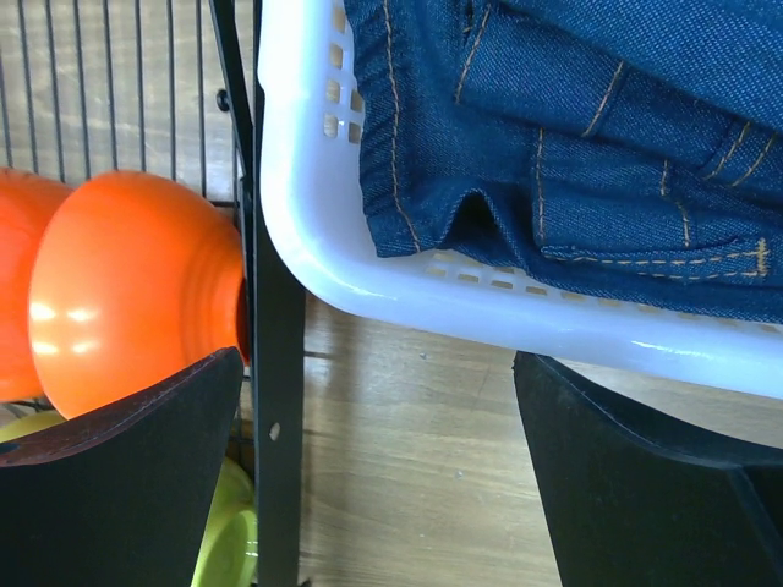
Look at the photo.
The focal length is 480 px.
How much reach is still needed along the approach axis to get level with the white basket at (436,292) (inches)? Return JSON.
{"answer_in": 0.3}
side-to-side offset of the white basket at (436,292) from fingertips
(Unit: inches) Return JSON. Positive means right.
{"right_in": 0.7}
